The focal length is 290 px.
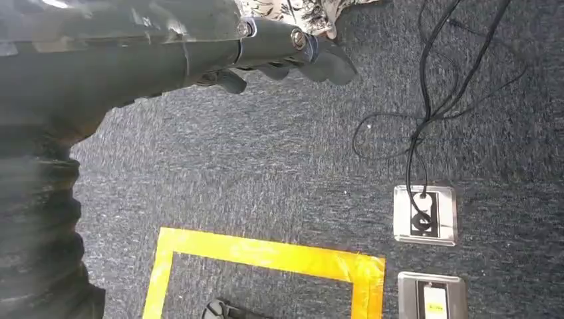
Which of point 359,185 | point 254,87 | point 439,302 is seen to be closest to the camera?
point 439,302

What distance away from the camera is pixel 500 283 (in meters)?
0.482

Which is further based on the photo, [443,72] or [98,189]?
[98,189]

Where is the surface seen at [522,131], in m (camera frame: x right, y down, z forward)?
(0.438, -0.054, 0.524)

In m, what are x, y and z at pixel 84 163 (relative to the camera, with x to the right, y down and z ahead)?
(-0.690, 0.010, 0.963)

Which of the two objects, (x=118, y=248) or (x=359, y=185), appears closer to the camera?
(x=359, y=185)

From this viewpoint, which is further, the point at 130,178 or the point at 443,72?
the point at 130,178

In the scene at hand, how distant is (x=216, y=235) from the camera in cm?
71.0

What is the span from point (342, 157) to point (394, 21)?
35.2cm

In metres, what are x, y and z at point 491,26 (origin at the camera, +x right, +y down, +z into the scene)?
(0.430, -0.281, 0.590)

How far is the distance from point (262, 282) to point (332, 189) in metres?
0.262

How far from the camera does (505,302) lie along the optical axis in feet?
1.552

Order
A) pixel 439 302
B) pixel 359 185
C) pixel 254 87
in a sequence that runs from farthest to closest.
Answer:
pixel 254 87 > pixel 359 185 > pixel 439 302

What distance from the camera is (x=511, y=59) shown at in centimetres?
56.1

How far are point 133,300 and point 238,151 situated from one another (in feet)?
1.611

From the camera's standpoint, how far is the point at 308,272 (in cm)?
60.6

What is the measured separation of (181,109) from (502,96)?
2.633 feet

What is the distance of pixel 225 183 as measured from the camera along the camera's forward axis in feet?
2.420

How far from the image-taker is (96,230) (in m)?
0.868

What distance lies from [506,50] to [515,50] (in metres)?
0.015

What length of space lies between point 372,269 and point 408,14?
1.906ft

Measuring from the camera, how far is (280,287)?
2.036ft

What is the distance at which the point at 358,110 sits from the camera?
0.653m
